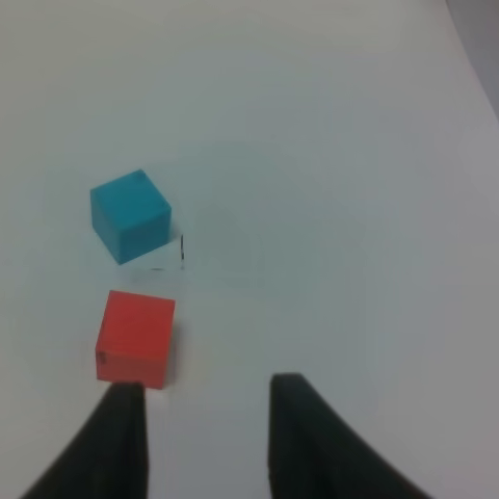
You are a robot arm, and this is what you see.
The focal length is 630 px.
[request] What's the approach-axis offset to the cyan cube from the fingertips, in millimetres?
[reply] Around 292 mm to go.
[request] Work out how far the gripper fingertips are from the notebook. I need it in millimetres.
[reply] This photo doesn't show any notebook.
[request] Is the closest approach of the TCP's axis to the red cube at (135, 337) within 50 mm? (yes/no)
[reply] no
